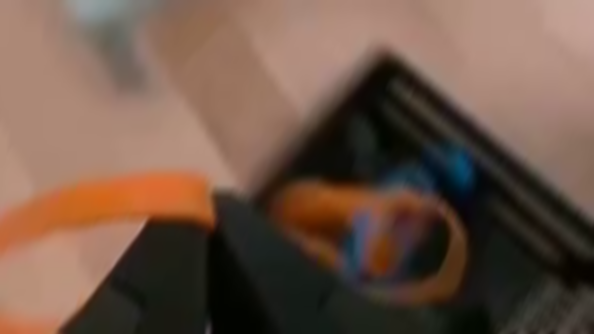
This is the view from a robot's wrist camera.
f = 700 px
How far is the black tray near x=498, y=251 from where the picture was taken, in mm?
370 mm
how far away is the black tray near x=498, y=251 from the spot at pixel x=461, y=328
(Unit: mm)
41 mm
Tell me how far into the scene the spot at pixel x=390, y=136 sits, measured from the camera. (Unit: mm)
370 mm
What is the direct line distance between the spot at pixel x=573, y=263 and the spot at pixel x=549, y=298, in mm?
20 mm
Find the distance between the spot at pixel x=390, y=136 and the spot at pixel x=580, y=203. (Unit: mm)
110 mm
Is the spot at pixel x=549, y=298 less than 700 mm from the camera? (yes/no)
yes
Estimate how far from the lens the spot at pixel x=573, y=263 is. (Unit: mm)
368 mm
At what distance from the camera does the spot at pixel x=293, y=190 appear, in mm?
351 mm
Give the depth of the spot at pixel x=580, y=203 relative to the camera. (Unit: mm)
406 mm
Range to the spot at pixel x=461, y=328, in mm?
367 mm
